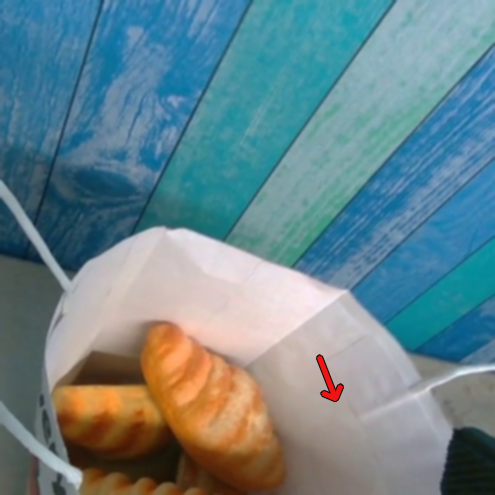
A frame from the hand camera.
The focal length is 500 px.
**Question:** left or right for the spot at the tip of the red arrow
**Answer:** That's right.

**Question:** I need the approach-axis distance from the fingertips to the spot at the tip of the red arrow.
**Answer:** Approximately 0.178 metres.

